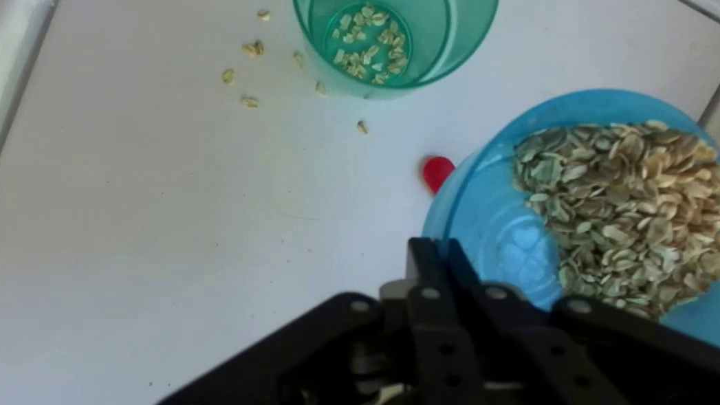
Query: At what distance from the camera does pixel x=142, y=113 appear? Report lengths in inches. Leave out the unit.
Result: 13.6
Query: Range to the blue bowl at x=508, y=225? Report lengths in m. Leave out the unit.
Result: 0.193
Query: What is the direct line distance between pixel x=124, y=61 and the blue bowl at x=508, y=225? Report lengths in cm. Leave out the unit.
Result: 28.3
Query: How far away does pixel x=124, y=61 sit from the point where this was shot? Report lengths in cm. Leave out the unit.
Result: 34.1
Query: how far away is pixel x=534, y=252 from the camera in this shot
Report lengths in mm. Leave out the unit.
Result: 194
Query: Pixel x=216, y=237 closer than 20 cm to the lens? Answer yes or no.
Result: no
